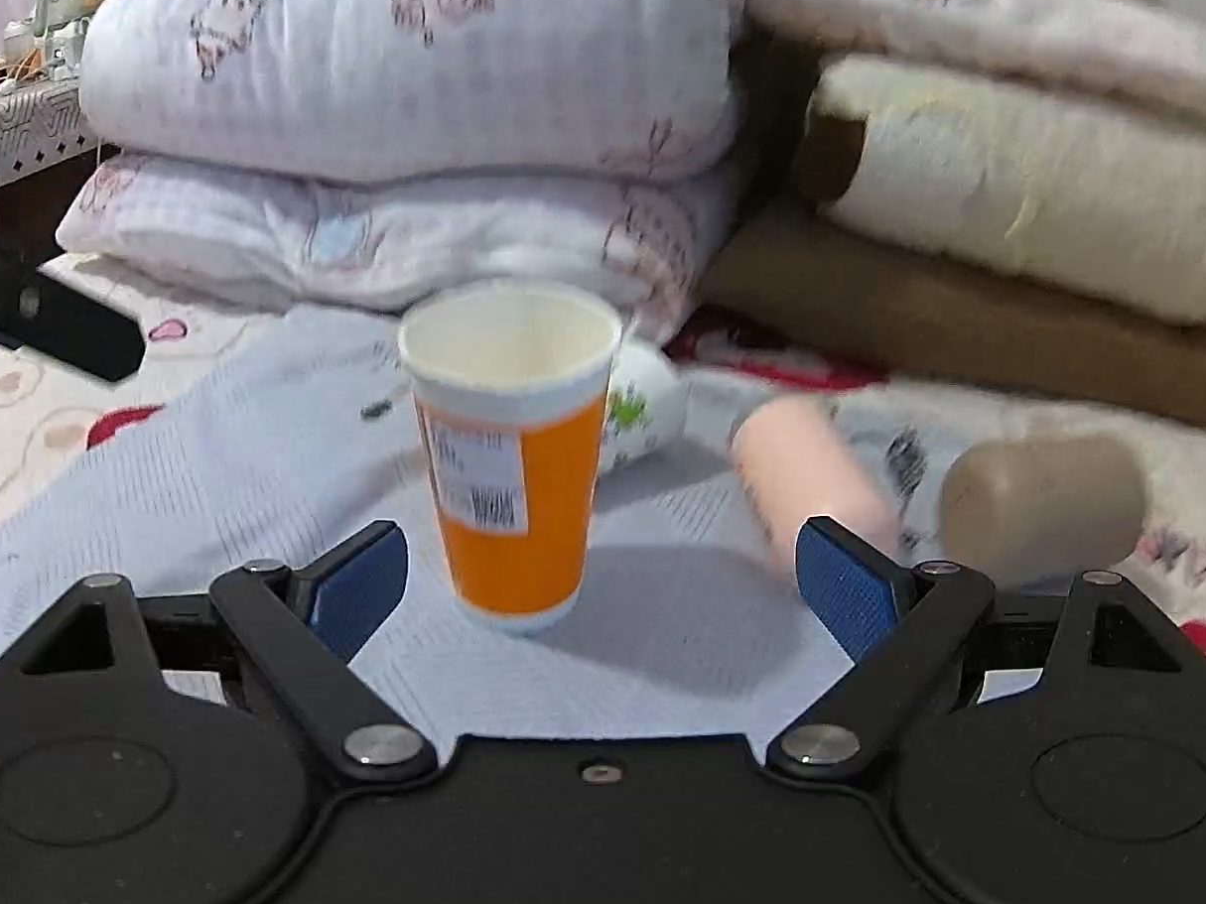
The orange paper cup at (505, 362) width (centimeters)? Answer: Around 6.7 centimetres.
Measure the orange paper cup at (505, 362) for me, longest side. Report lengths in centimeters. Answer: Around 14.4 centimetres.
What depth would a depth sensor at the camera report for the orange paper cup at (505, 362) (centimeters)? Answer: Around 30.4 centimetres.
